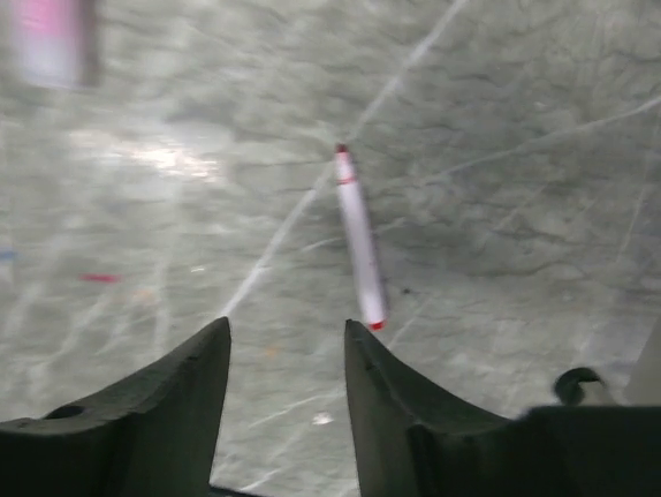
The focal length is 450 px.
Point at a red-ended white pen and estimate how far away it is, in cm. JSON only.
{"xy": [359, 235], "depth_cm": 19.8}
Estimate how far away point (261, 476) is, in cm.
27.3
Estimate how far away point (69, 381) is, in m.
0.246
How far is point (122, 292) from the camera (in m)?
0.218
